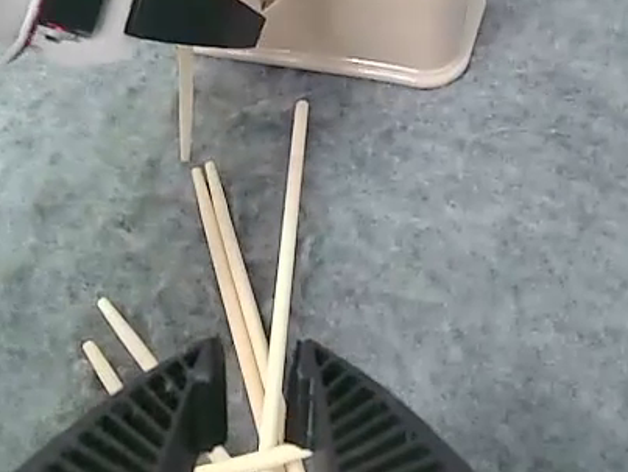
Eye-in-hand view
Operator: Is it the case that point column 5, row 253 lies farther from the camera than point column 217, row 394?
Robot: yes
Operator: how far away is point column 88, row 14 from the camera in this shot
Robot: approximately 7.1 inches
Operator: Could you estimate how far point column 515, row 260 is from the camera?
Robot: approximately 10.2 inches
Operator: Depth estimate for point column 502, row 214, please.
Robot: approximately 10.6 inches
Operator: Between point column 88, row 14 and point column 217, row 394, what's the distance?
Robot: approximately 4.4 inches
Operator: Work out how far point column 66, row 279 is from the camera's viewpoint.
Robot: approximately 10.5 inches
